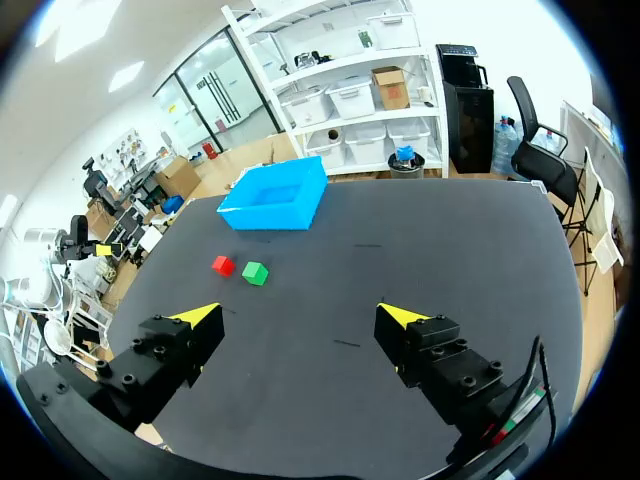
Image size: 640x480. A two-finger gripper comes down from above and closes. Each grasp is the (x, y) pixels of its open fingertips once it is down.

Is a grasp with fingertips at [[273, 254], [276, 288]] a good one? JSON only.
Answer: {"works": false, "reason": "misses"}

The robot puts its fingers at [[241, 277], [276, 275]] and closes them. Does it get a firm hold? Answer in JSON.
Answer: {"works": true}

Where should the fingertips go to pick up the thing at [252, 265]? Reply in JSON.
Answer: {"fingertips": [[249, 292], [265, 260]]}

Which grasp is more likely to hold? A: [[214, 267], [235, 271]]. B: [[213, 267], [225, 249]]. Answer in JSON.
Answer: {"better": "A", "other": "misses"}

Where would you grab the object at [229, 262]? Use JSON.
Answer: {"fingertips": [[212, 278], [238, 257]]}

